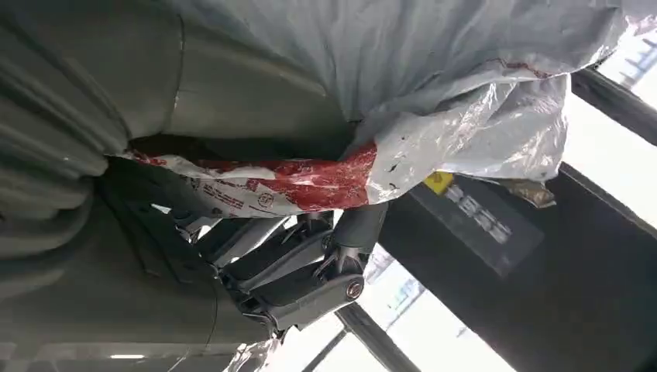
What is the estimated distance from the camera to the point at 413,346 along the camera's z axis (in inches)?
77.46

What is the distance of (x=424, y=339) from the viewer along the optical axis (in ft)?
6.392
